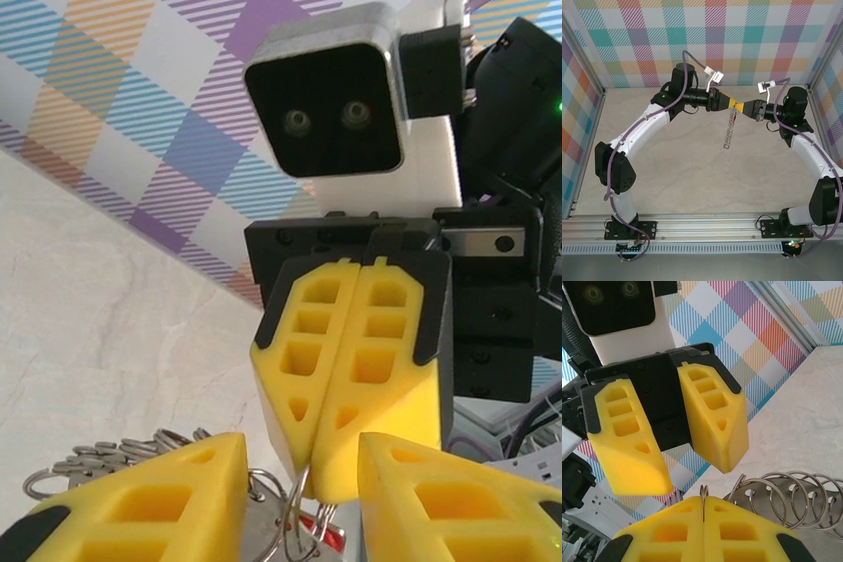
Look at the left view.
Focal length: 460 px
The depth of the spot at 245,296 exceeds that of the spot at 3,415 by 14.2 inches.
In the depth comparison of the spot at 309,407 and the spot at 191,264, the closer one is the spot at 309,407.
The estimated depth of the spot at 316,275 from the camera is 5.5 inches.
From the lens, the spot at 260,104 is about 5.3 inches away.
